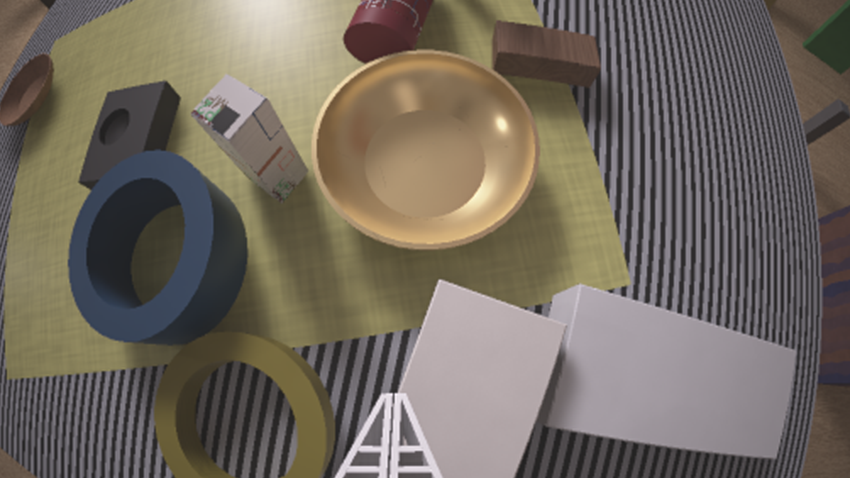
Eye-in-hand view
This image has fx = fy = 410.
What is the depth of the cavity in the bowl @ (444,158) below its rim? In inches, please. 1.2
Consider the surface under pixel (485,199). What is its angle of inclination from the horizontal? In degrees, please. 36
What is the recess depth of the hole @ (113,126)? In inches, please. 0.3
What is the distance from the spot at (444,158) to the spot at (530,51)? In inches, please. 3.8
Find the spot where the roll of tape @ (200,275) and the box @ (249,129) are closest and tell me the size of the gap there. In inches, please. 0.7
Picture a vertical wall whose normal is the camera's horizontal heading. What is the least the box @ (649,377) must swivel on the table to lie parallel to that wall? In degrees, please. 16
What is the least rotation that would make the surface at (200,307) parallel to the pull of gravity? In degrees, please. 0
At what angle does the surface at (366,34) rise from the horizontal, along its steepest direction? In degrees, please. 90
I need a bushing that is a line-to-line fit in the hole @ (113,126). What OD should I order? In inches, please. 1.2
